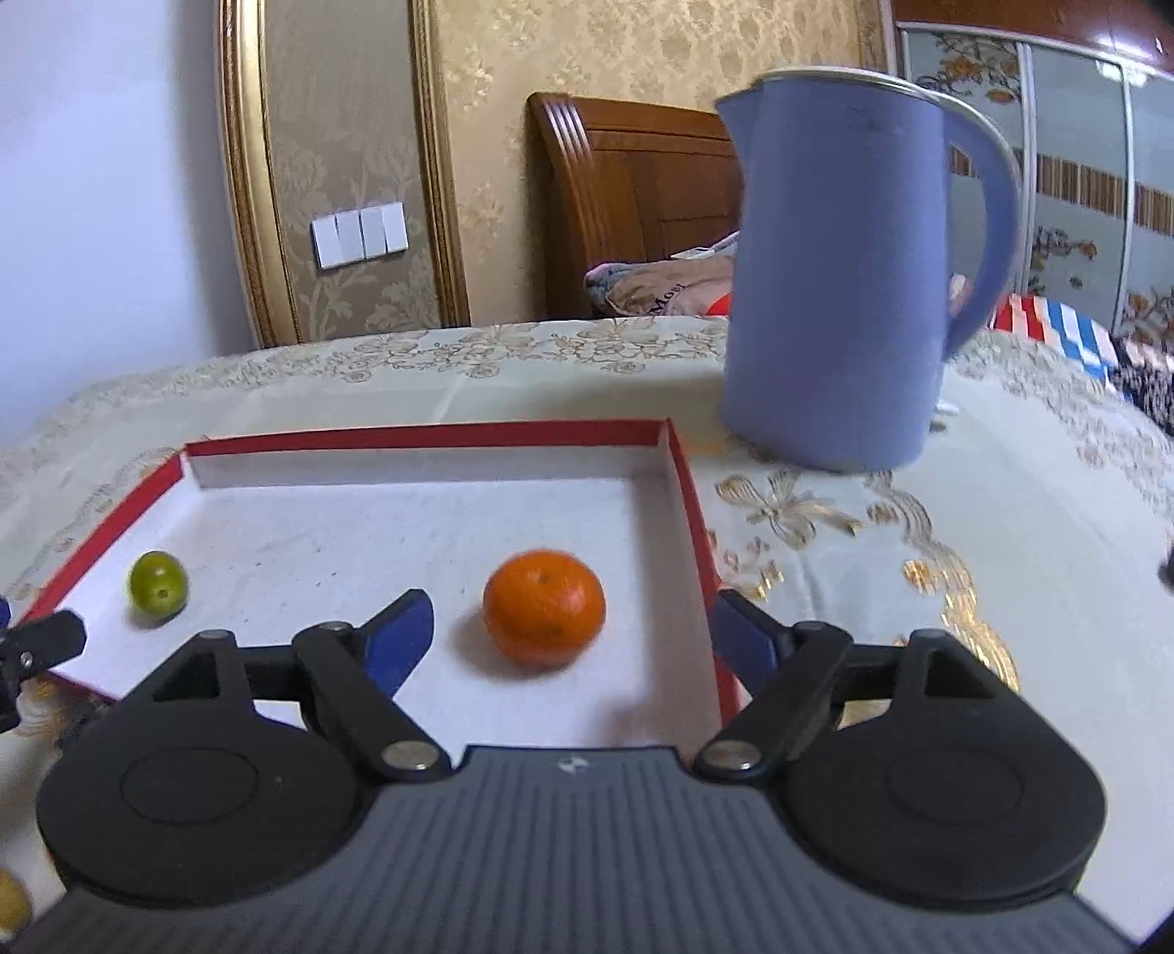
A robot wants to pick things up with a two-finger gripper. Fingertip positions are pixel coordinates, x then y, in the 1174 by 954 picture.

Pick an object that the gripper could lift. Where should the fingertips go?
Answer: [[120, 616], [214, 570]]

